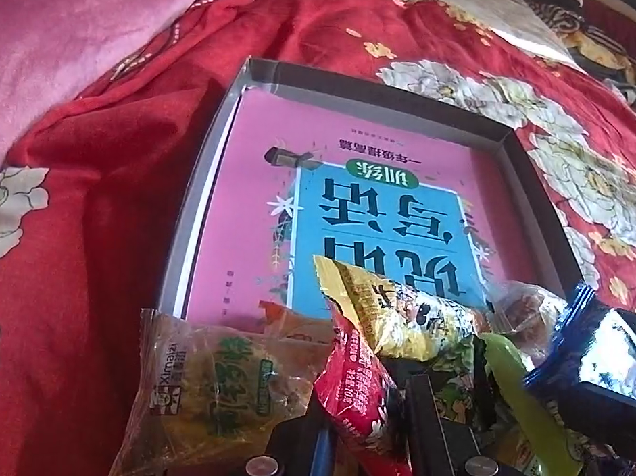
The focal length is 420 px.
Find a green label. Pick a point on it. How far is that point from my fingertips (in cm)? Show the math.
Where the fingertips would meet: at (375, 388), depth ≈ 13.1 cm
Green label: at (359, 169), depth ≈ 26.9 cm
Ahead = object depth − fingertip depth = 26.9 − 13.1 = 13.8 cm
Right of the fingertips ≈ -1.1 cm
Down from the fingertips ≈ -10.8 cm
Distance = √(ahead² + right² + down²) = √(13.8² + (-1.1)² + (-10.8)²) = 17.6 cm
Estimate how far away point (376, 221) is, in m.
0.24
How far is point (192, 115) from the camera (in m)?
0.22
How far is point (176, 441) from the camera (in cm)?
10.5
